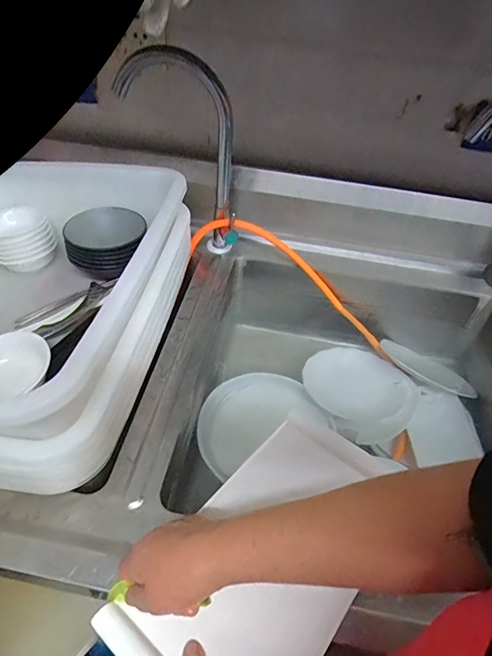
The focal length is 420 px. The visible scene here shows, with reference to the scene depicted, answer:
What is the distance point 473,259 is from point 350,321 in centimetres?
25.9

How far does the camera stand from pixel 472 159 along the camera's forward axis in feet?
2.554

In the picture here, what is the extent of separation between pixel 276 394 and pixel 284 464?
0.221 meters

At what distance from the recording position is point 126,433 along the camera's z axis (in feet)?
1.754

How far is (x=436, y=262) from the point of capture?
0.838 meters

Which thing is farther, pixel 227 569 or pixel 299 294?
pixel 299 294

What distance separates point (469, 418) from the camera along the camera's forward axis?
0.743 meters

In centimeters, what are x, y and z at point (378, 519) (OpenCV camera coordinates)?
(9.4, 13.5, 29.9)

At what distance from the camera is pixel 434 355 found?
2.806 ft

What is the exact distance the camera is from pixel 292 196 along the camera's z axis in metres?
0.807

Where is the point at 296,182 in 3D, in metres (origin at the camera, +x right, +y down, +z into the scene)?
(0.094, -0.273, 0.790)

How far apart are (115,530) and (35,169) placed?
23.70 inches

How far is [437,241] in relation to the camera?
0.819 metres

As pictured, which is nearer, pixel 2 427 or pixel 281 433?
pixel 2 427

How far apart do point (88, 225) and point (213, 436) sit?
1.358 feet

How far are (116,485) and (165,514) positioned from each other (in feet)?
0.234

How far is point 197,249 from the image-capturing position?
2.728 ft

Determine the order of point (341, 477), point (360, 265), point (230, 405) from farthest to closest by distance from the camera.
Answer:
point (360, 265) → point (230, 405) → point (341, 477)

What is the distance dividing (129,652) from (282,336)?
606 mm

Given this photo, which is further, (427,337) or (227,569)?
(427,337)

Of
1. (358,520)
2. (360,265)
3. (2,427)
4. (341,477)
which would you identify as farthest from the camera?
(360,265)

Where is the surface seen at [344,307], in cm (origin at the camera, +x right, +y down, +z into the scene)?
(19.9, -4.1, 85.5)

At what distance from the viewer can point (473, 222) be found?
77.8 centimetres
